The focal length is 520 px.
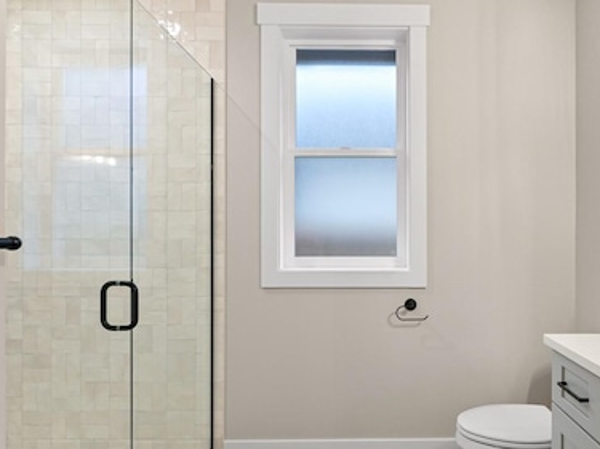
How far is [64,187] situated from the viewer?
5.05 feet

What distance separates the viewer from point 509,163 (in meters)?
2.50

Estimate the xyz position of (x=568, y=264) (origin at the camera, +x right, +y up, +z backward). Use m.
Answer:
(1.36, -0.20, -2.47)

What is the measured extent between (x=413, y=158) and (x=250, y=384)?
1.39 meters

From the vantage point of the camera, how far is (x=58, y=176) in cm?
151

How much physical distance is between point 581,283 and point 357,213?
1.18m

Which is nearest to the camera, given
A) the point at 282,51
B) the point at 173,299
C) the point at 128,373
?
the point at 128,373

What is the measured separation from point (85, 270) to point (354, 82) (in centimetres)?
169

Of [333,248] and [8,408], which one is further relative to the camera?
[333,248]

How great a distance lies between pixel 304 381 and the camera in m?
2.63

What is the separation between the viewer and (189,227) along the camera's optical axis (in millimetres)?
2429

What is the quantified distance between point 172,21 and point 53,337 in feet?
5.86

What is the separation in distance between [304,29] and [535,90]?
3.94 feet

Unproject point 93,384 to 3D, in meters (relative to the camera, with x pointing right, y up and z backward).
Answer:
(-0.61, -0.48, -1.67)

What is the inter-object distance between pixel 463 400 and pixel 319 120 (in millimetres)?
1618

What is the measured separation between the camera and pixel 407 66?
2.62 meters

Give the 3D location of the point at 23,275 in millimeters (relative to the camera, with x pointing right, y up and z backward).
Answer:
(-655, -124, -1364)

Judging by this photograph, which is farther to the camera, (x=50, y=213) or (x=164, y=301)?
(x=164, y=301)

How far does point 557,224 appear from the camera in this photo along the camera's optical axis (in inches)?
97.7

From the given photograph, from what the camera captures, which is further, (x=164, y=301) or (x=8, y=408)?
(x=164, y=301)

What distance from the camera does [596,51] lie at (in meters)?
2.24

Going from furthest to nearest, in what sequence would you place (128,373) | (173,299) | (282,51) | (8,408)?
(282,51), (173,299), (128,373), (8,408)

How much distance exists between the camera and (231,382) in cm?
267
